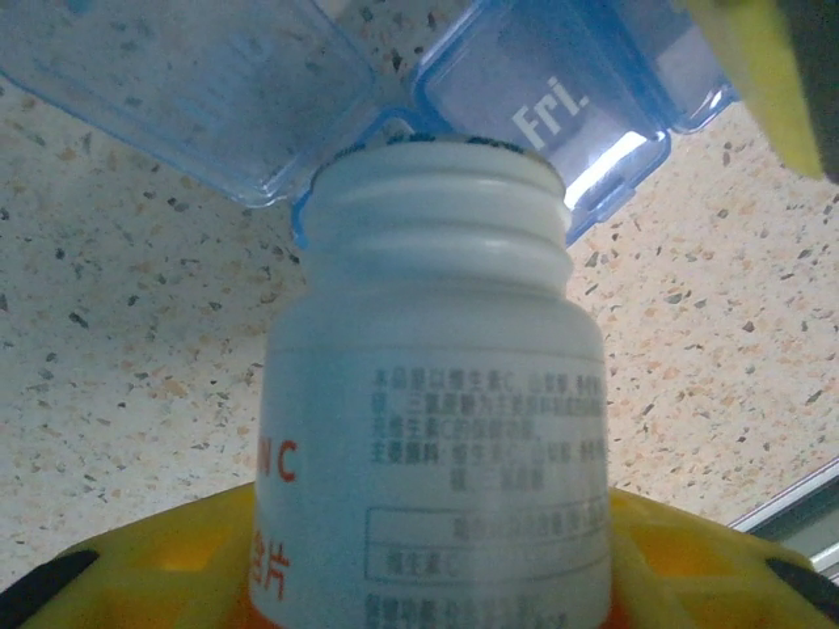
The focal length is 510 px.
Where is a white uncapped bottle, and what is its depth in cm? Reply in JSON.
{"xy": [434, 393], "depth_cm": 5.8}
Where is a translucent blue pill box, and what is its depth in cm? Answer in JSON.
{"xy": [577, 93], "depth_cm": 8.4}
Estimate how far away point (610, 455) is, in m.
0.148
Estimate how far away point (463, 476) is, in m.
0.057
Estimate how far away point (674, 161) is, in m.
0.109
